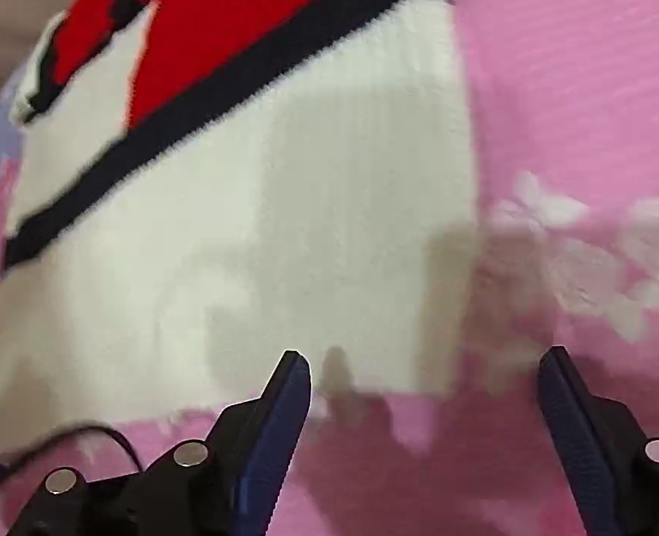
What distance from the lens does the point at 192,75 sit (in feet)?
0.809

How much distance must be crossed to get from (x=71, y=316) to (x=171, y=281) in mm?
115

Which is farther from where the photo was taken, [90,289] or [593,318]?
[90,289]

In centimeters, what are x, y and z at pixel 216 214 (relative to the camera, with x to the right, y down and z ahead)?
(-5.0, -2.3, 20.1)

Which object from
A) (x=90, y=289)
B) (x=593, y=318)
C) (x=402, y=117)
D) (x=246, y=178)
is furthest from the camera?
(x=90, y=289)

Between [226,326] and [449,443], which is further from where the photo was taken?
[226,326]

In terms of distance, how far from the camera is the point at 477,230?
130 millimetres

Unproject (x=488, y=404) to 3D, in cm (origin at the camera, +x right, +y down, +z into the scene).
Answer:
(4.1, 3.7, 11.6)

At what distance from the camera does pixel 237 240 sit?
0.616 ft

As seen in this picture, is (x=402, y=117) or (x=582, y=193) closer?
(x=582, y=193)

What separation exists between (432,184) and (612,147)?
0.057 meters

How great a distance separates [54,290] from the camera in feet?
0.972

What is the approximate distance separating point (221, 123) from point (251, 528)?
0.625 ft

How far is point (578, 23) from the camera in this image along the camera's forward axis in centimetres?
12.7

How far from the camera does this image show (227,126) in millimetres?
215

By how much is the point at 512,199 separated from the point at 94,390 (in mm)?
232

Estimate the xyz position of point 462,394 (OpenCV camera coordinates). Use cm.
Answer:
(3.5, 3.5, 12.1)

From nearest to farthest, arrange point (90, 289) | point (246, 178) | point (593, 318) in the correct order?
point (593, 318)
point (246, 178)
point (90, 289)

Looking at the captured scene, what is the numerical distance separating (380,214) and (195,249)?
0.306 ft

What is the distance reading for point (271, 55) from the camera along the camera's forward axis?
0.672 feet

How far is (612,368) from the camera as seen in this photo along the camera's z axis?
100mm

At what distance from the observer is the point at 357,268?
0.150 m

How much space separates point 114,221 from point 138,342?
8.6 cm
